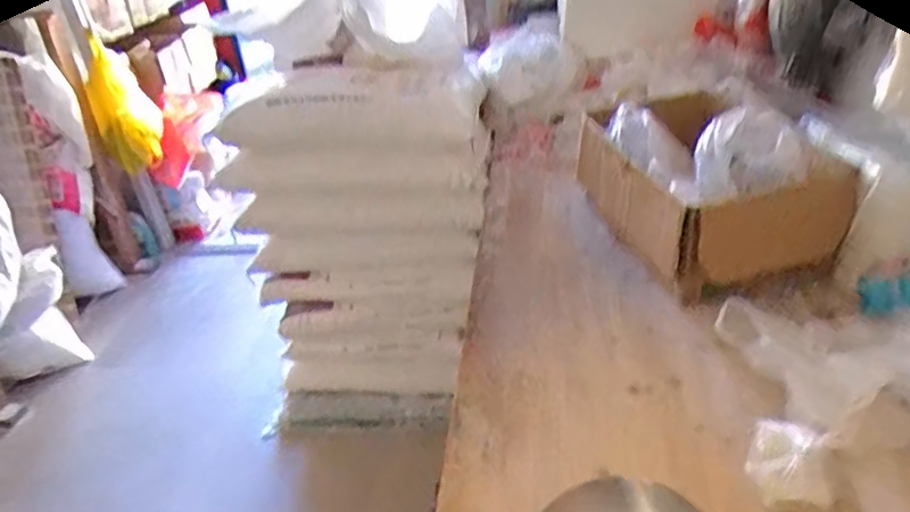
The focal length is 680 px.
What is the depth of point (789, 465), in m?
0.906
